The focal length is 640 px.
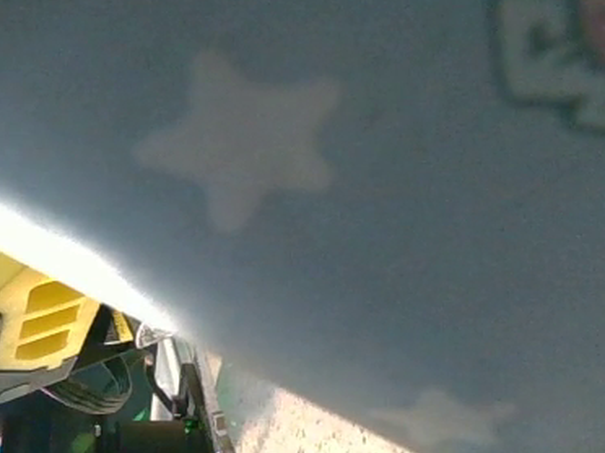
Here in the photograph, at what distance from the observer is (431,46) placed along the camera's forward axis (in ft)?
0.124

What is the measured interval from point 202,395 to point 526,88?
19.01 inches

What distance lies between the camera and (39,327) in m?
0.107

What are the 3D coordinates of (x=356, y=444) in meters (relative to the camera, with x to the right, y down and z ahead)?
(0.020, 0.079, 0.231)

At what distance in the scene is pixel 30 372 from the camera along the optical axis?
12.2cm

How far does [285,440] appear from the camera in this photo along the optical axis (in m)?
0.303

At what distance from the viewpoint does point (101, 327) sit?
0.483ft

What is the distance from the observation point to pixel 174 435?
1.421 feet

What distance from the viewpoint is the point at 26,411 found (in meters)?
0.384

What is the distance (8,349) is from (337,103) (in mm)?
91

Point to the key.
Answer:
(218, 434)

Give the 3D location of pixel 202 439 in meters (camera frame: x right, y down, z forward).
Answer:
(-0.071, 0.151, 0.438)

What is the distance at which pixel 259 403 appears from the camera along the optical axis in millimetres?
348
